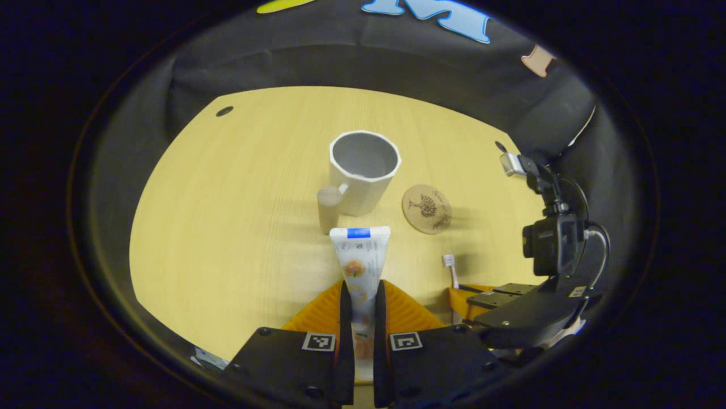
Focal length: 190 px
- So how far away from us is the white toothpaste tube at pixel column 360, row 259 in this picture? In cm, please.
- 10.6 centimeters
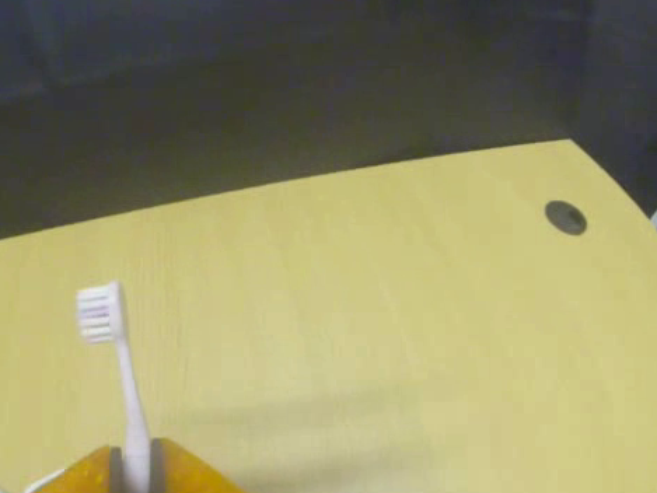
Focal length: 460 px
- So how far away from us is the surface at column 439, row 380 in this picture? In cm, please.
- 35.3 centimeters
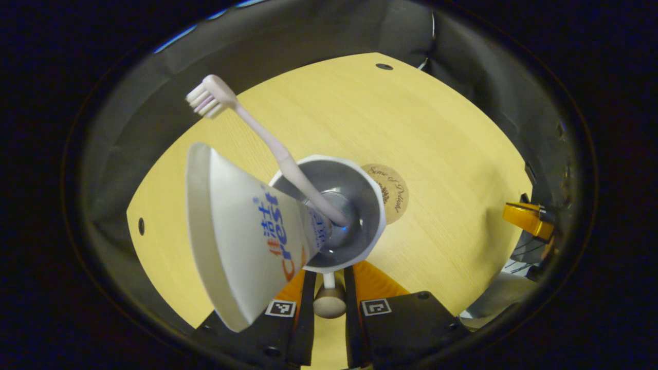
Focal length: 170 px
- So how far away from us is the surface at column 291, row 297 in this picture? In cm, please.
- 7.9 centimeters
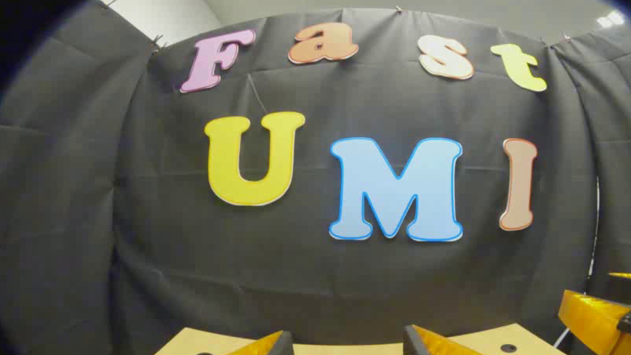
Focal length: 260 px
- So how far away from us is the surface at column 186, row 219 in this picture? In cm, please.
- 83.8 centimeters
